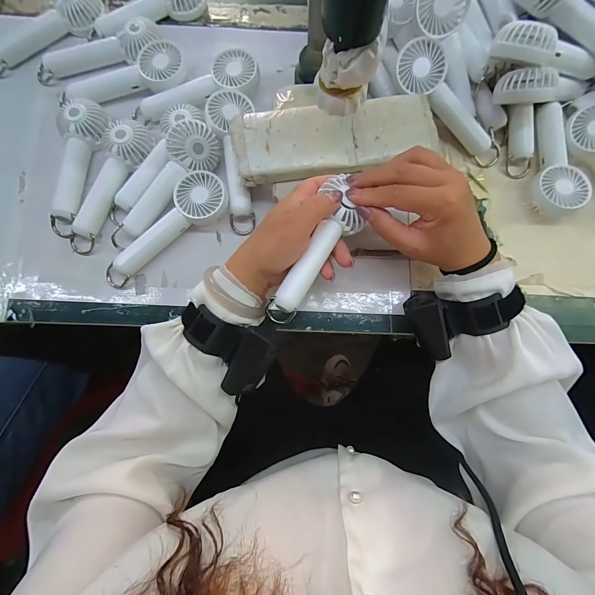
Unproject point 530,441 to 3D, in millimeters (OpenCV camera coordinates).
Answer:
(214, 133, 285)

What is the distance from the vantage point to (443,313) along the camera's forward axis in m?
0.302

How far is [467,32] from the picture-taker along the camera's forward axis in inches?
13.85

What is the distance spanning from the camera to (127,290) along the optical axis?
0.350m

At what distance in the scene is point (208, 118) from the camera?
1.165 ft

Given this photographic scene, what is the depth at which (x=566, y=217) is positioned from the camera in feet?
1.207

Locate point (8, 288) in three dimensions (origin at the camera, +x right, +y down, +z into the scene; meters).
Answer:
(-0.326, -0.010, 0.349)

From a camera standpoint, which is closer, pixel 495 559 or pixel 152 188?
pixel 495 559

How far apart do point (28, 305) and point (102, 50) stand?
12.85 inches

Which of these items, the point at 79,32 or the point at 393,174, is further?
the point at 79,32

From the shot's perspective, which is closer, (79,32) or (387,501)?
(387,501)

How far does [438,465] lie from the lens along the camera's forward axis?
468 mm

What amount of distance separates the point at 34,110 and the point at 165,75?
0.179 m

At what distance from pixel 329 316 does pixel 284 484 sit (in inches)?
6.67

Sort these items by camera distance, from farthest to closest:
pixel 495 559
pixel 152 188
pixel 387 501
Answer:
pixel 152 188 → pixel 387 501 → pixel 495 559

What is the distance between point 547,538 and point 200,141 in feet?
1.531

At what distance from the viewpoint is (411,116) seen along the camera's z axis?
336mm

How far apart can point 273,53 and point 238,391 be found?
0.434 m

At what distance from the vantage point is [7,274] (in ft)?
1.154

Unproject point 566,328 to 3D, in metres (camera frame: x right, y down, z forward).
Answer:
(0.304, 0.035, 0.350)

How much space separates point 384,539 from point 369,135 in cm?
36.4

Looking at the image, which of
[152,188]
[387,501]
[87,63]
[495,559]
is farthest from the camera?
[87,63]

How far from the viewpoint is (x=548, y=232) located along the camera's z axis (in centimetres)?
36.4
